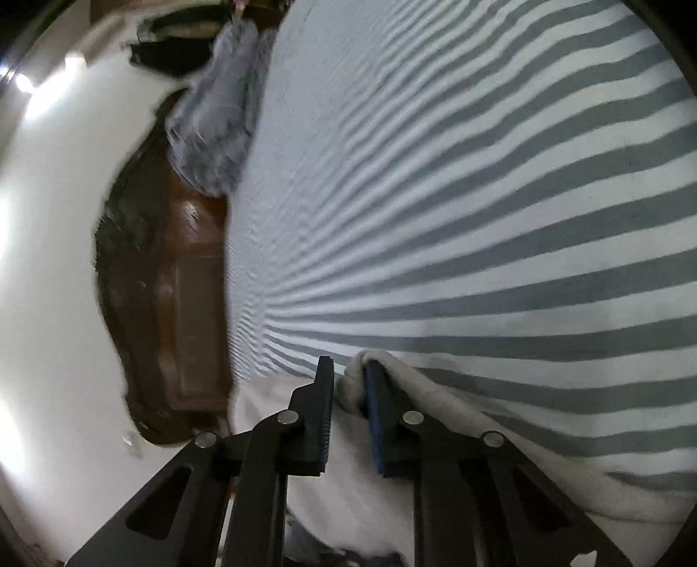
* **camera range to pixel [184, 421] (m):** 0.996
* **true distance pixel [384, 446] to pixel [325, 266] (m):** 0.139
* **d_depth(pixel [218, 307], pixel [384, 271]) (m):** 0.957
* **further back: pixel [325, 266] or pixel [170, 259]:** pixel [170, 259]
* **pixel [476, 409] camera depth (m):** 0.077
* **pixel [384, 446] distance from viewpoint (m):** 0.065
